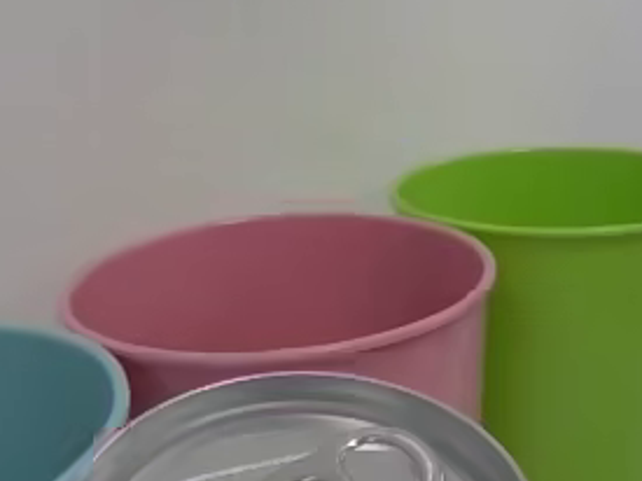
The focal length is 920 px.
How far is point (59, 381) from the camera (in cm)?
31.2
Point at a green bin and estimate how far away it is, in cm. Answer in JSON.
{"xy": [603, 314], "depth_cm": 38.8}
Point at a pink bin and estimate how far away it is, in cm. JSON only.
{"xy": [409, 335], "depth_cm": 29.0}
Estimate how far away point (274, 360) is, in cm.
27.6
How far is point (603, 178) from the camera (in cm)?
50.7
